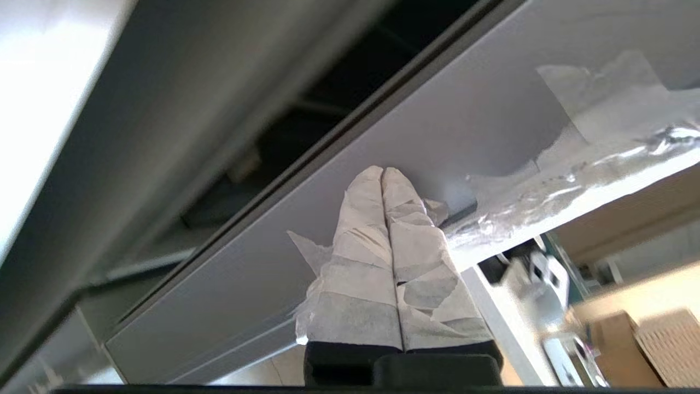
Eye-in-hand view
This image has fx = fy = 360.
Tell me how far into the scene pixel (411, 157) sits, measured from the camera. (in inches)
=> 5.8 inches
